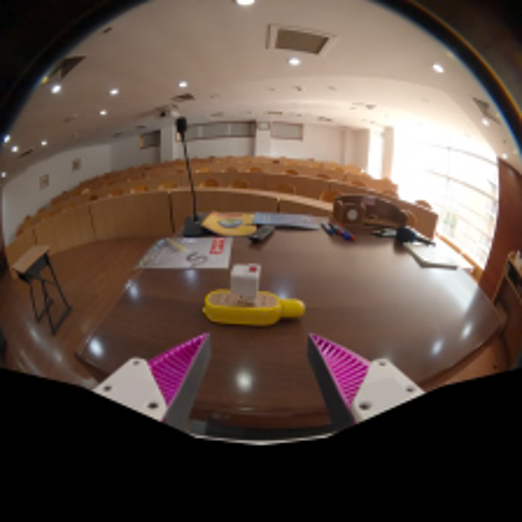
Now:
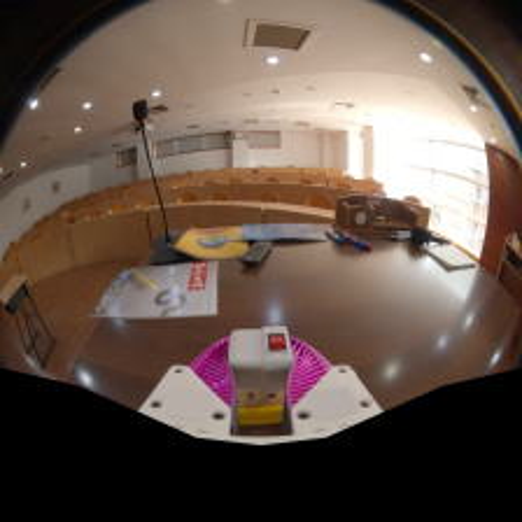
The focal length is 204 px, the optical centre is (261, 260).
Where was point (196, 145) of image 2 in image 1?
[221, 131]
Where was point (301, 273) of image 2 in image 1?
[291, 250]
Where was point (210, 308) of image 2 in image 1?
[224, 265]
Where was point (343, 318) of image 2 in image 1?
[311, 279]
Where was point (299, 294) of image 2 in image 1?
[285, 262]
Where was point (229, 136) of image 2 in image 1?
[253, 125]
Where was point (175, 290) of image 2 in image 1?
[201, 252]
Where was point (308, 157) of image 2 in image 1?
[329, 152]
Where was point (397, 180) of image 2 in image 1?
[413, 184]
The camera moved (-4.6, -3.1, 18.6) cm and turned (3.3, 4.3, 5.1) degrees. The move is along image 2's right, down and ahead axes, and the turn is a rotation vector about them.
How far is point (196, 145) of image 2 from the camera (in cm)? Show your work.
In image 1: (221, 131)
Lens distortion: too large to triangulate
Depth by eye: about 602.2 cm
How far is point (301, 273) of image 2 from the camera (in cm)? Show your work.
In image 1: (291, 250)
Lens distortion: small
With the camera's turn undone = (291, 250) rotated by (-3.3, -4.3, -5.1) degrees = (275, 260)
Disparity in x = 275 - 301 = -26 px
Pixels from centre = 275 - 261 = 14 px
Depth = (focal length * move right - pixels from centre * move ahead) / disparity = (204 * (-4.6) - 14 * 18.6) / (-26) = (-938.4 - 260.4) / (-26) = -1198.8 / (-26) = 46.1 cm
